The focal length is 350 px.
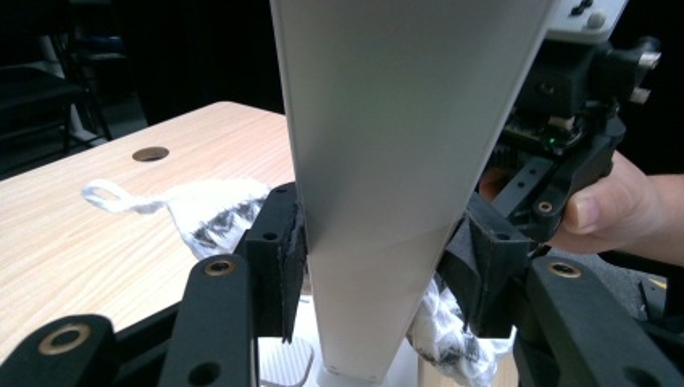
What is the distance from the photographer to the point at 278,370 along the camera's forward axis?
9.40 inches

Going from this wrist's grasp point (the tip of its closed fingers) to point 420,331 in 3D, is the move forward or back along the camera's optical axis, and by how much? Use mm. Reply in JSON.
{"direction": "forward", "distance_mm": 26}

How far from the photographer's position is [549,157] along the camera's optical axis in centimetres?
17.2

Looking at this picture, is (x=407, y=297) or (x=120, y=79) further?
(x=120, y=79)

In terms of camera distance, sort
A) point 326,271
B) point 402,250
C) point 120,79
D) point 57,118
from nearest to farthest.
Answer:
1. point 402,250
2. point 326,271
3. point 57,118
4. point 120,79

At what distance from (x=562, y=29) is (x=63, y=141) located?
78.83 inches

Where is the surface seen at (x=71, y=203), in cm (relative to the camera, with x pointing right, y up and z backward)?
(-31.4, -1.2, -40.3)

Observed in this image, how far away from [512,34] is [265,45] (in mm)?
1413

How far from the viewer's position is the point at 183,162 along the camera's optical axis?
504 mm

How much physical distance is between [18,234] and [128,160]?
0.17 m

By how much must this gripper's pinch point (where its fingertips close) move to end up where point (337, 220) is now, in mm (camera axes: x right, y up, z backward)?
(-11, 1, 26)

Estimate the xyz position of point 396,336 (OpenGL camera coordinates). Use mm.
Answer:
(25, -66, -163)

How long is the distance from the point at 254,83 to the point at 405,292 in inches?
56.48

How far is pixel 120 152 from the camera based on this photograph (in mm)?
514

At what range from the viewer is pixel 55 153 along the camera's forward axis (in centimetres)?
157.8

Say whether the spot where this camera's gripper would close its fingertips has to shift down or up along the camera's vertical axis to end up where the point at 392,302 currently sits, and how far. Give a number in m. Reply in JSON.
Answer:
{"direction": "down", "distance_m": 0.031}

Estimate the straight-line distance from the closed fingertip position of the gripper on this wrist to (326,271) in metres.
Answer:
0.02

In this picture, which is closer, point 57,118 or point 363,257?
point 363,257

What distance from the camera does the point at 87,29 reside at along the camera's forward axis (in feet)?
5.46

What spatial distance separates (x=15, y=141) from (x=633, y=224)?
226.1 cm

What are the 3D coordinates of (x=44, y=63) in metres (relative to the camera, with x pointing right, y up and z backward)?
(-1.343, 0.587, -1.568)

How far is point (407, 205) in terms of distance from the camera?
78mm

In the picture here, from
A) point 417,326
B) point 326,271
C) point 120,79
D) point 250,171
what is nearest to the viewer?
point 326,271

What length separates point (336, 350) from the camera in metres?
0.19

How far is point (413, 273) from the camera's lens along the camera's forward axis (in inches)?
3.88

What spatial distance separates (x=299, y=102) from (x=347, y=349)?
6.36 inches
